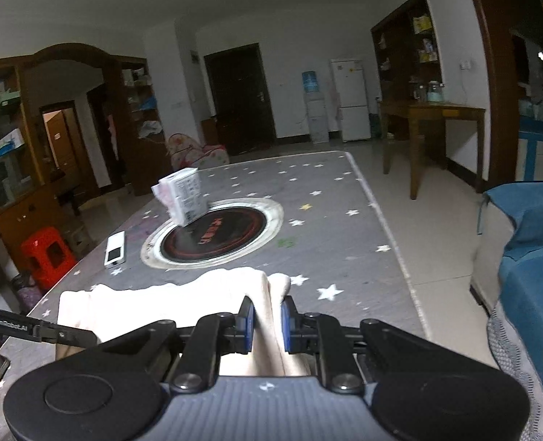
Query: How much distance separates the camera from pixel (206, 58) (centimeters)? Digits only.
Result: 423.8
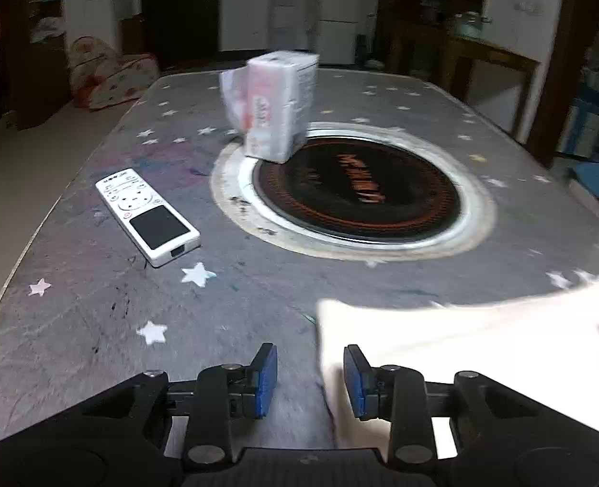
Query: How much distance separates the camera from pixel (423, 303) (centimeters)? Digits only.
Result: 24.2
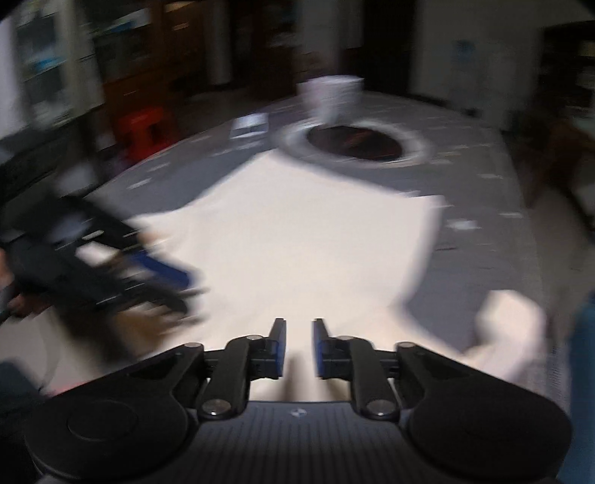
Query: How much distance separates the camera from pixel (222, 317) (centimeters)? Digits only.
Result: 22.4
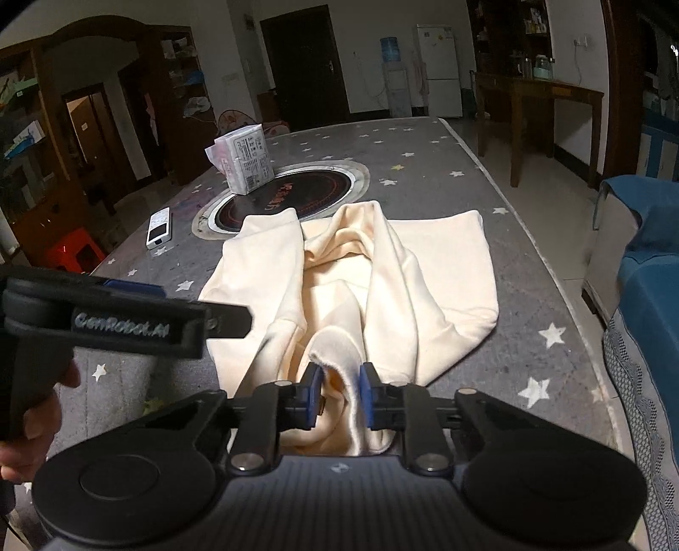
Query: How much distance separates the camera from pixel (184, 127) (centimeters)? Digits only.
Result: 314.7
